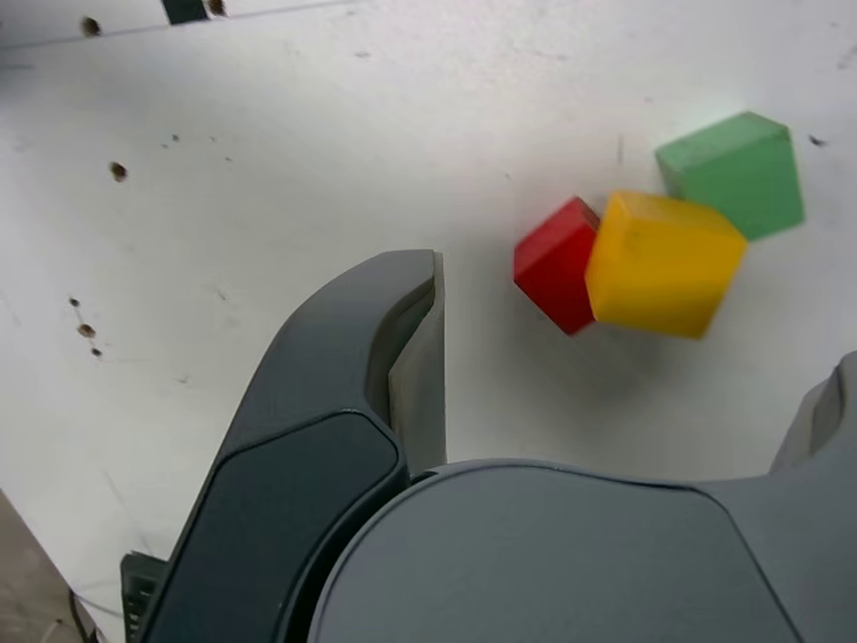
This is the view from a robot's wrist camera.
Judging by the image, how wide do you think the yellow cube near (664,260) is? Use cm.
5.0 cm.

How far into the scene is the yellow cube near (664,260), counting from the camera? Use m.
0.184 m.

